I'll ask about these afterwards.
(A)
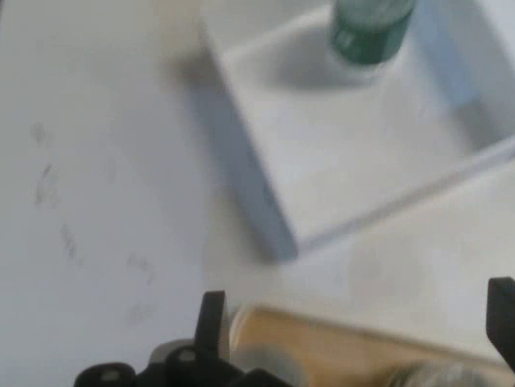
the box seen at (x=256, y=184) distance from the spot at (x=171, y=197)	74 mm
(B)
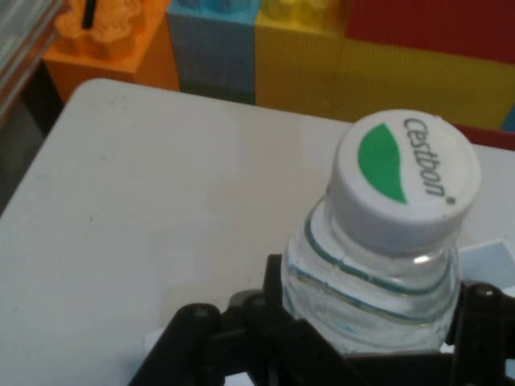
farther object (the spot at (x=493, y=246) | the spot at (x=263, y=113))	the spot at (x=263, y=113)
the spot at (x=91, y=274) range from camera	470 mm
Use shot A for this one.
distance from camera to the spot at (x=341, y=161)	497 mm
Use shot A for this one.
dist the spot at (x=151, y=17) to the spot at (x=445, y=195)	303 mm
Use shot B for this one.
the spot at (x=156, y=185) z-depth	523 mm
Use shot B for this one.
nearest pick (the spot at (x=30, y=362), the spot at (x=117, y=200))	the spot at (x=30, y=362)
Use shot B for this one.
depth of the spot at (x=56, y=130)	566 mm
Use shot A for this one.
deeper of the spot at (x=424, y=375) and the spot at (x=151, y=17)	the spot at (x=151, y=17)
